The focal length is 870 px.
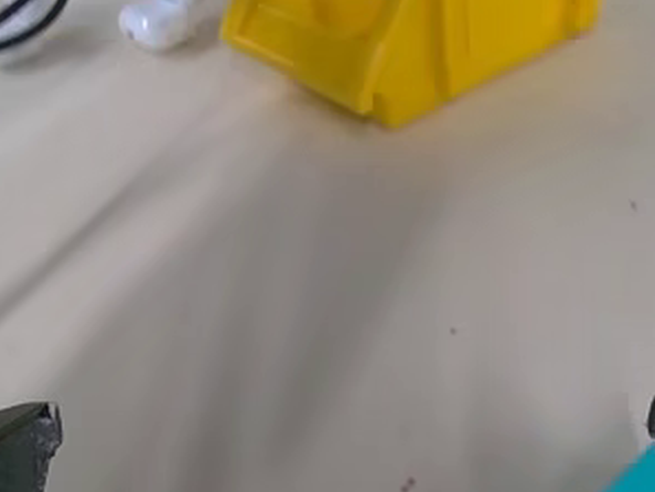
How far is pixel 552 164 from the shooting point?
386mm

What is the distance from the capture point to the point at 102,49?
1.883 feet

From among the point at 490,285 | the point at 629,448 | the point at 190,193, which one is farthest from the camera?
the point at 190,193

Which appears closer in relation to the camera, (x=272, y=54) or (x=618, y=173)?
(x=618, y=173)

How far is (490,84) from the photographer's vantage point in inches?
17.89

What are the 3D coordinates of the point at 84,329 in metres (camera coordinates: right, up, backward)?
(-0.096, -0.034, -0.345)

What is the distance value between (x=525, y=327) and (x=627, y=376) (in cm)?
4.0

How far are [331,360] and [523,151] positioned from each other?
0.150 m

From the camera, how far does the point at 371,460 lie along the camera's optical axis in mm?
266

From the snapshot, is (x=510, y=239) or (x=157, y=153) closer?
(x=510, y=239)

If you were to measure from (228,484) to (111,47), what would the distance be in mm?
382

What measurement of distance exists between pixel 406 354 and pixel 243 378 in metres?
0.058

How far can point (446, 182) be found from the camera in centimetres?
38.9

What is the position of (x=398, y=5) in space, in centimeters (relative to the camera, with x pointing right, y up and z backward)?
(3.0, 10.2, -39.1)

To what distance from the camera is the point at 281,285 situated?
1.140ft

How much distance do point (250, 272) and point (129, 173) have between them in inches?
4.68

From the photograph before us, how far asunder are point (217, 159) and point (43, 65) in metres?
0.194

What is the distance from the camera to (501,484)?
9.84 inches

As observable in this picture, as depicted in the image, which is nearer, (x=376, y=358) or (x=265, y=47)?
(x=376, y=358)

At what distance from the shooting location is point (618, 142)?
0.391 meters

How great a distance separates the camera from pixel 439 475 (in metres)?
0.257

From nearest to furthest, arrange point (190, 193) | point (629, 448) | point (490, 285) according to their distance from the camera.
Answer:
point (629, 448)
point (490, 285)
point (190, 193)

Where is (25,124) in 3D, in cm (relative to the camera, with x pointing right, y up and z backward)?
(-17.3, 6.8, -50.9)
